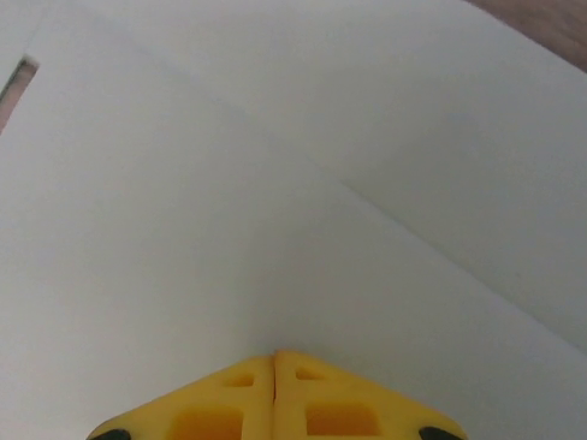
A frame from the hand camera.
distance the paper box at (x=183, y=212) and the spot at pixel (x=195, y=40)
Roughly 0.037 m

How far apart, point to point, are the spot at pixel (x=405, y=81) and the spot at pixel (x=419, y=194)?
Roughly 0.022 m

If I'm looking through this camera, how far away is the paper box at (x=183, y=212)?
Roughly 0.098 m

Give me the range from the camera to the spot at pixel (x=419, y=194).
Roughly 0.091 m

